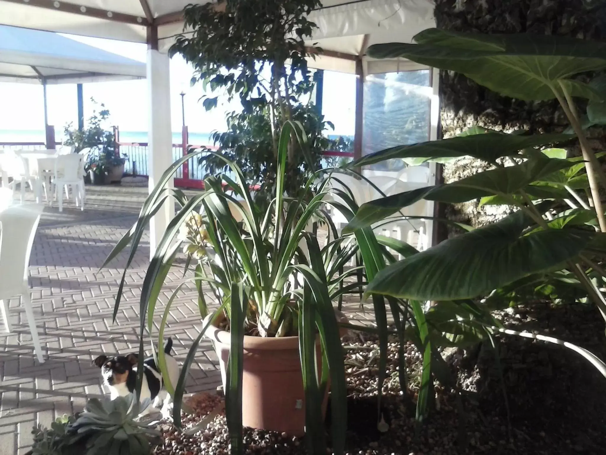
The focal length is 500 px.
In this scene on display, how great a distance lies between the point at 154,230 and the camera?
3764 mm

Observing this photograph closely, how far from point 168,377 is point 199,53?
166cm

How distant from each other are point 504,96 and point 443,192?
0.86 metres

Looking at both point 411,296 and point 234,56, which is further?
point 234,56

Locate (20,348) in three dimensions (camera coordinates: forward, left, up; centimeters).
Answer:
(244, 138, -59)

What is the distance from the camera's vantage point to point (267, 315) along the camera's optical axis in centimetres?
133

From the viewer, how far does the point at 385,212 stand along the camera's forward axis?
82 centimetres

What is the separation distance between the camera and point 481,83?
1.04m

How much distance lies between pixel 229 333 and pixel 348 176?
265 cm

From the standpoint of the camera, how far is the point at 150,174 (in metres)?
3.83

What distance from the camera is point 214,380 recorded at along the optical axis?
2100mm

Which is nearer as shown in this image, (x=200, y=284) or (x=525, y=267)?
(x=525, y=267)

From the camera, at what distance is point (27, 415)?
182cm

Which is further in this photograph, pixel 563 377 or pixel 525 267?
pixel 563 377

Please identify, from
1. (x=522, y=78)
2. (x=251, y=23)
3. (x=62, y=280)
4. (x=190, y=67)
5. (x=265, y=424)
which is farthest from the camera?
(x=62, y=280)

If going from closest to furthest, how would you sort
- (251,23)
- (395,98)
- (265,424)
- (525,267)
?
(525,267)
(265,424)
(251,23)
(395,98)

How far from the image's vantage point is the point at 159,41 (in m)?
3.68

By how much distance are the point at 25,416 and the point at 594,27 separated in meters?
2.21

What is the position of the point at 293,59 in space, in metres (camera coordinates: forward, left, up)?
(2.31, 0.05, 0.78)

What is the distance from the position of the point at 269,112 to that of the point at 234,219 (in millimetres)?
1418

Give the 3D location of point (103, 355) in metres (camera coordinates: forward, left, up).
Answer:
(1.55, 0.62, -0.40)

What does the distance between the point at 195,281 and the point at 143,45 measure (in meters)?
2.97

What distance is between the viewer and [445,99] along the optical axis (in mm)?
1631
